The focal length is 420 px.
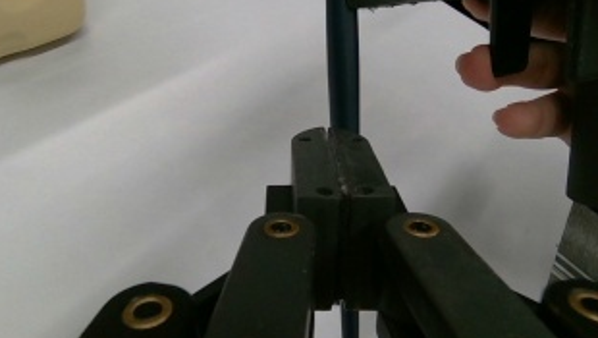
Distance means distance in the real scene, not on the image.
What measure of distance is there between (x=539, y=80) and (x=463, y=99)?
0.14 meters

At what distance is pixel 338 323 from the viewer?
18.0 cm

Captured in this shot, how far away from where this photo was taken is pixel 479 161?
281 millimetres

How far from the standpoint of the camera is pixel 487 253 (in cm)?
23.2

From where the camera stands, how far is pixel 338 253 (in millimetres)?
84

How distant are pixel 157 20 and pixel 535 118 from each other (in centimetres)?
22.1

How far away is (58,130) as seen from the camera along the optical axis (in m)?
0.19

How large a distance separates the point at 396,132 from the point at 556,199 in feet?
0.40

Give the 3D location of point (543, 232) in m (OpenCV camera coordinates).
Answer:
(0.151, 0.039, 0.259)

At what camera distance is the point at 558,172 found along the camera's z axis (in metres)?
0.30

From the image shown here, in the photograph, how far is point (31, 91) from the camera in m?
0.20

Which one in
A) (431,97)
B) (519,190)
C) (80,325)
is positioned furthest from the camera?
(431,97)

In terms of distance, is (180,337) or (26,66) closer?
(180,337)

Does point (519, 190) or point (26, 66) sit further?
point (519, 190)

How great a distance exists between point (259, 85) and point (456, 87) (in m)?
0.16

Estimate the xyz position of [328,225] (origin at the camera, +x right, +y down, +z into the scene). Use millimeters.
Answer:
(6, 11, 82)

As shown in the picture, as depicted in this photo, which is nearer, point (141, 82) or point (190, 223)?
point (190, 223)

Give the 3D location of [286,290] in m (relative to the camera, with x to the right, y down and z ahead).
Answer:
(-0.002, 0.017, 0.060)

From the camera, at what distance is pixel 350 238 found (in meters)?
0.08

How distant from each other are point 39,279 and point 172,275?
0.156 feet

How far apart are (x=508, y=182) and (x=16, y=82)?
29.1 cm

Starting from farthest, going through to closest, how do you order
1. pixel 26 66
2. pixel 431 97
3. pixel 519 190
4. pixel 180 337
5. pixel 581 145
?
1. pixel 431 97
2. pixel 519 190
3. pixel 26 66
4. pixel 581 145
5. pixel 180 337

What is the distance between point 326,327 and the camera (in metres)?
0.18
